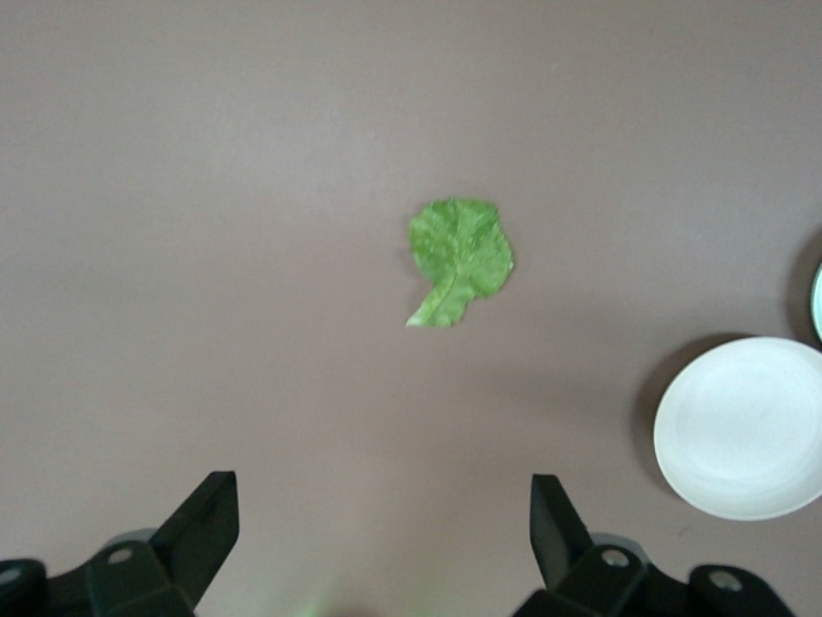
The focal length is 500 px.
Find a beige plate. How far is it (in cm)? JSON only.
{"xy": [741, 428], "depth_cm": 59.2}
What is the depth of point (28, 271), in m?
0.648
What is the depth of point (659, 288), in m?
0.583
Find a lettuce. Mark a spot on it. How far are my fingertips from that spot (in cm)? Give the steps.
Where the fingertips would meet: at (383, 502), depth ≈ 16.4 cm
Lettuce: at (460, 256), depth ≈ 59.1 cm
Forward = object depth - fingertip depth = 59.1 - 16.4 = 42.7 cm
Right of the fingertips ≈ 6.4 cm
Down from the fingertips ≈ -13.0 cm
Total distance = √(forward² + right² + down²) = √(42.7² + 6.4² + (-13.0)²) = 45.1 cm
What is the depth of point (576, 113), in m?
0.558
